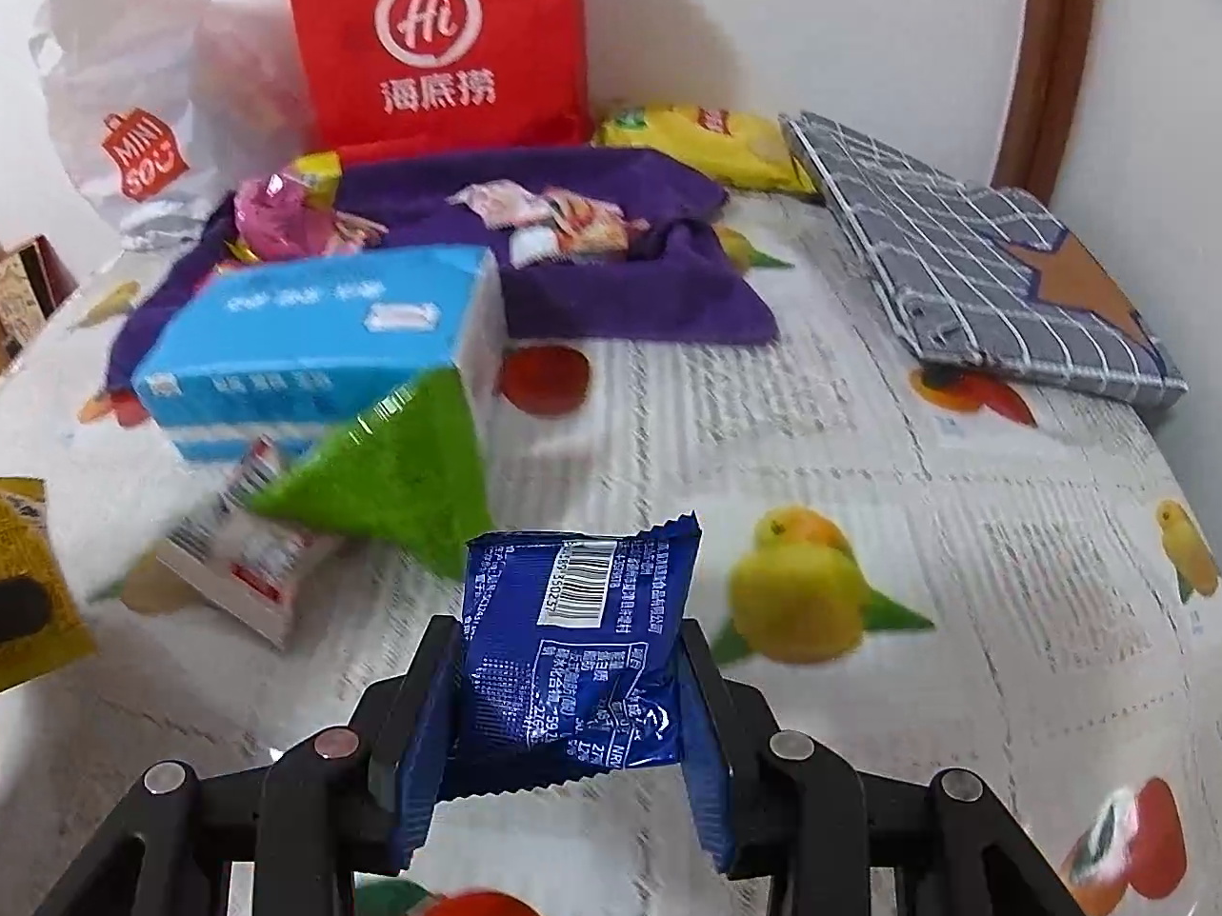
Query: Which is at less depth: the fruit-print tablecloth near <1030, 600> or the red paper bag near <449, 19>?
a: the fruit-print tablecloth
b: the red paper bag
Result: a
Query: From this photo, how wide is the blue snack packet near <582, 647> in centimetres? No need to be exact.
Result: 4cm
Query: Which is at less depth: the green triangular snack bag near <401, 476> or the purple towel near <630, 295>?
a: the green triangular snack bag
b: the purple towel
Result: a
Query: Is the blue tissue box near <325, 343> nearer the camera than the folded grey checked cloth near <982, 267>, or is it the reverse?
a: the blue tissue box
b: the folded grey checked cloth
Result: a
